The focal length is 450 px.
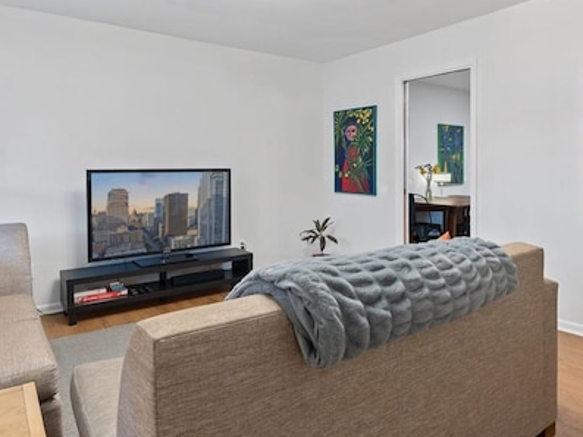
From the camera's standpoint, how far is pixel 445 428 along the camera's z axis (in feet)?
4.82

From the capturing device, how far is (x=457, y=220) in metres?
5.00

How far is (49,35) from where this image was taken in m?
3.56

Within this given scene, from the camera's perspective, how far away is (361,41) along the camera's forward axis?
4.36 meters

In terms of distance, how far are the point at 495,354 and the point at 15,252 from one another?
2.64m

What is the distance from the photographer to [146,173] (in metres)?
3.89

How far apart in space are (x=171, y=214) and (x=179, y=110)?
1034mm

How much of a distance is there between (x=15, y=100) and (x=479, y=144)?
3758 mm

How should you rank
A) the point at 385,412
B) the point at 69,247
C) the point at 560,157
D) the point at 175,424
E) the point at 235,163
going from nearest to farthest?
the point at 175,424
the point at 385,412
the point at 560,157
the point at 69,247
the point at 235,163

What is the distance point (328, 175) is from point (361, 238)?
889mm

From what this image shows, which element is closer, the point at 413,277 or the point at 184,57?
the point at 413,277

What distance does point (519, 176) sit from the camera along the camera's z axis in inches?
137

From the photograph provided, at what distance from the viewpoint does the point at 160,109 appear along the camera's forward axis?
415 centimetres

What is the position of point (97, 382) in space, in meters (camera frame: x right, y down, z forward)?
(-0.66, 0.55, 1.55)

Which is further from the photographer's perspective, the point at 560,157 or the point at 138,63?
the point at 138,63

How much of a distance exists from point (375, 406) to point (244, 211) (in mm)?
3636

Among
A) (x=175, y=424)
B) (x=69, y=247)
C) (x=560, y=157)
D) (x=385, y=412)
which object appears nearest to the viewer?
(x=175, y=424)

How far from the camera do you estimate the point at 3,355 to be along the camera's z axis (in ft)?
5.78

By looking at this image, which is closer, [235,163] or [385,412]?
[385,412]

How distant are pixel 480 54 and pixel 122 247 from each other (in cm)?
338

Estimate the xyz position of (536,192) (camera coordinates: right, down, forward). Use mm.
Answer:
(1840, -199, 3379)

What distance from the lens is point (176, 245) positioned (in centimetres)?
408

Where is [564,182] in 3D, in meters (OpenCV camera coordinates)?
(1.95, -0.26, 3.21)
